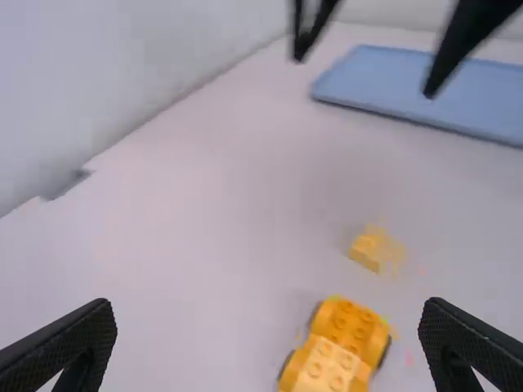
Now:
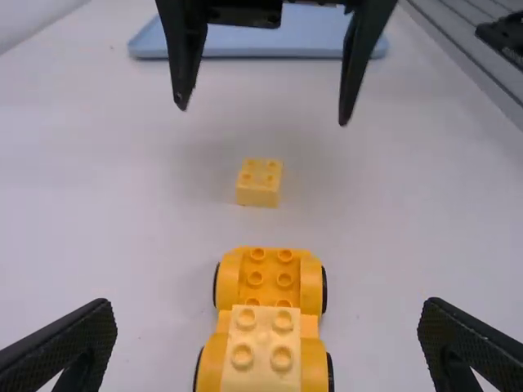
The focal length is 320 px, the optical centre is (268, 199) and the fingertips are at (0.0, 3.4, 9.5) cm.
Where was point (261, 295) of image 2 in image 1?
[340, 336]
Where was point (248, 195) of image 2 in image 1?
[359, 256]
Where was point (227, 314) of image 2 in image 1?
[315, 338]
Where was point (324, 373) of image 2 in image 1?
out of view
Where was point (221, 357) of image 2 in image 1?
[302, 363]
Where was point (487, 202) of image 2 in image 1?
out of view
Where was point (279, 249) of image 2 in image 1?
[364, 309]
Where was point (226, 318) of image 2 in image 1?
[313, 341]
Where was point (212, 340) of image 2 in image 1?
[300, 350]
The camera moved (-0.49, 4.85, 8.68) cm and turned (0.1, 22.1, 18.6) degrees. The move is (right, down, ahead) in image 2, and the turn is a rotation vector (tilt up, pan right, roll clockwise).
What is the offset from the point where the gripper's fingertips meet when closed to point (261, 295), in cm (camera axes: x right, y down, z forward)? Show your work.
Match in image 1: (340, 336)
Lens distortion: small
Without the rotation = (340, 336) rotated by (-0.1, -22.1, -18.6) degrees = (256, 322)
Shift in y = 322 - 295 = 27 px
Pixels from centre = 322 - 199 = 123 px
Depth = (focal length * move down - pixels from centre * move ahead) / shift = (320 * 4.85 - 123 * 8.68) / 27 = (1552 - 1067.64) / 27 = 484.36 / 27 = 17.9 cm
Right of the camera = (x - centre x) * depth / focal length = (261 - 268) * 17.9 / 320 = -0.4 cm
Down from the camera = (y - centre y) * depth / focal length = (295 - 199) * 17.9 / 320 = 5.4 cm
Offset = (right, down, depth) - fingertips = (-0.4, 5.4, 17.9) - (0.0, 3.4, 9.5) = (-0.4, 2.0, 8.4) cm
Between the fingers? no
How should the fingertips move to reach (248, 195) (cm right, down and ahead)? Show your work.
Match in image 1: (359, 256)
Lens distortion: small
Without the rotation = (359, 256) rotated by (-0.1, -22.1, -18.6) degrees = (248, 243)
Shift in y = 243 - 195 = 48 px
Pixels from centre = 243 - 199 = 44 px
Depth = (focal length * move down - pixels from centre * move ahead) / shift = (320 * 4.85 - 44 * 8.68) / 48 = (1552 - 381.92) / 48 = 1170.08 / 48 = 24.4 cm
Right of the camera = (x - centre x) * depth / focal length = (248 - 268) * 24.4 / 320 = -1.5 cm
Down from the camera = (y - centre y) * depth / focal length = (195 - 199) * 24.4 / 320 = -0.3 cm
Offset = (right, down, depth) - fingertips = (-1.5, -0.3, 24.4) - (0.0, 3.4, 9.5) = (-1.5, -3.7, 14.9) cm
Between the fingers? no
